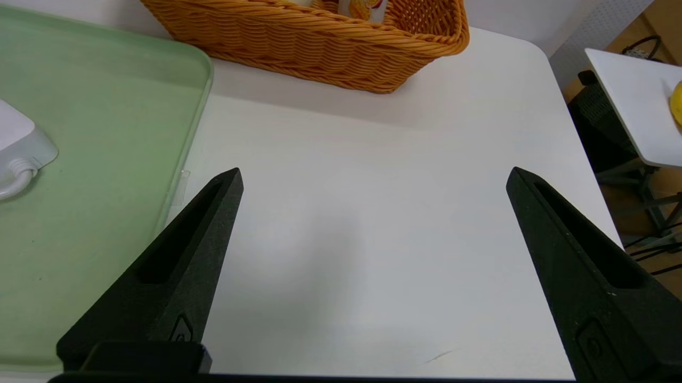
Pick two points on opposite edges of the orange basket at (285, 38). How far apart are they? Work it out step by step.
True size ≈ 23.8 cm
Edges: (197, 46), (465, 46)
Apparent size = 465 - 197 = 268 px
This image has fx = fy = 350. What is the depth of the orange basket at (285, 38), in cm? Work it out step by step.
Depth = focal length × true size / apparent size = 350 × 23.8 / 268 = 31.1 cm
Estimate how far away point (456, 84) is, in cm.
39.7
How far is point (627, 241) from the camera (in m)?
1.434
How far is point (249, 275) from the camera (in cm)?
23.7
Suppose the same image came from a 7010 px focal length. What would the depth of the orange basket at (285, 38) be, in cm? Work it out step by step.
Depth = focal length × true size / apparent size = 7010 × 23.8 / 268 = 622.5 cm
